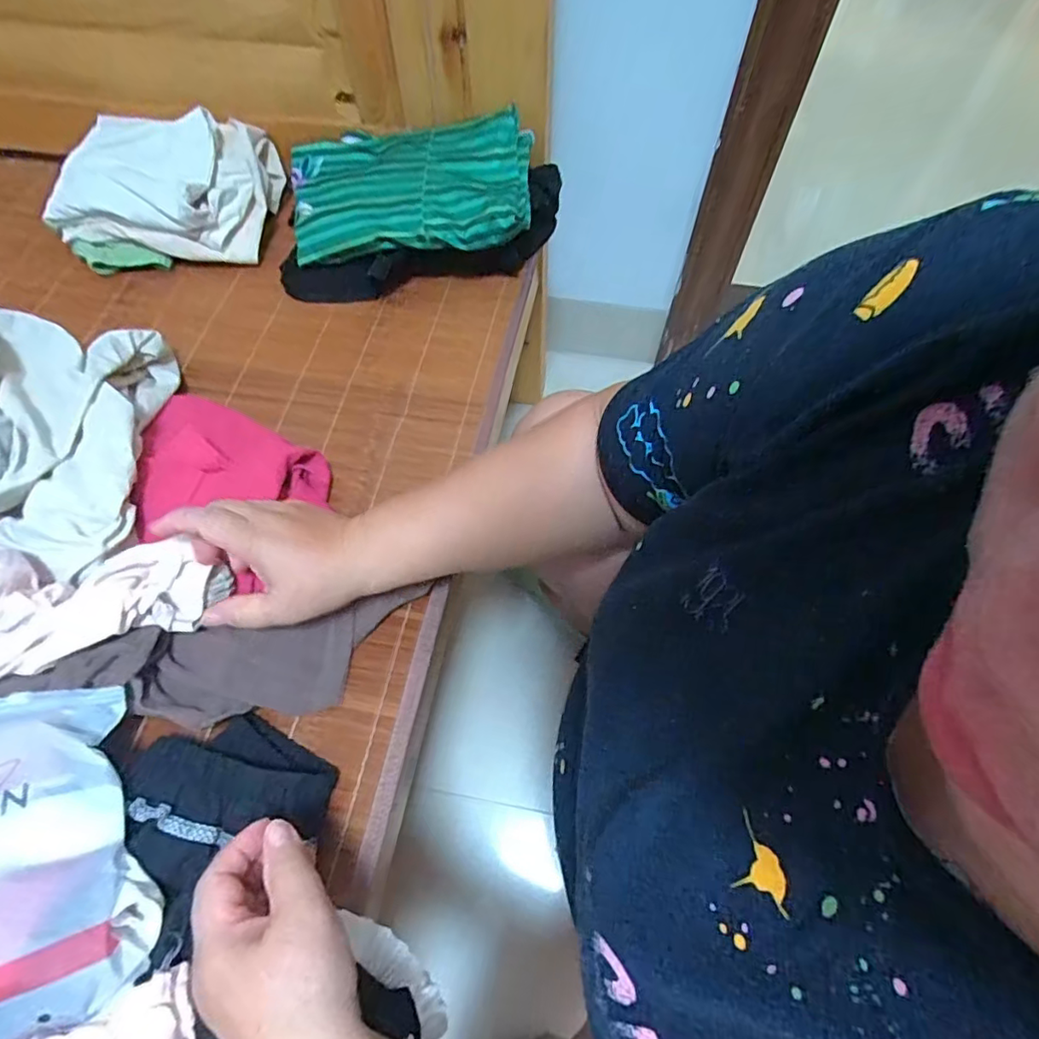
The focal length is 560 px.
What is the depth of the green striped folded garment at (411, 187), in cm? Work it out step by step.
Edges: (293, 196), (529, 173)
True span ~ 24.8 cm
Apparent span = sqrt((529 - 293)**2 + (196 - 173)**2) = 237 px
Distance from the camera = focal length * true span / apparent span = 560 * 24.8 / 237 = 58.6 cm
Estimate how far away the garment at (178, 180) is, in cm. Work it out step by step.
Edges: (48, 197), (287, 181)
True span ~ 28.0 cm
Apparent span = sqrt((287 - 48)**2 + (197 - 181)**2) = 240 px
Distance from the camera = focal length * true span / apparent span = 560 * 28.0 / 240 = 65.3 cm
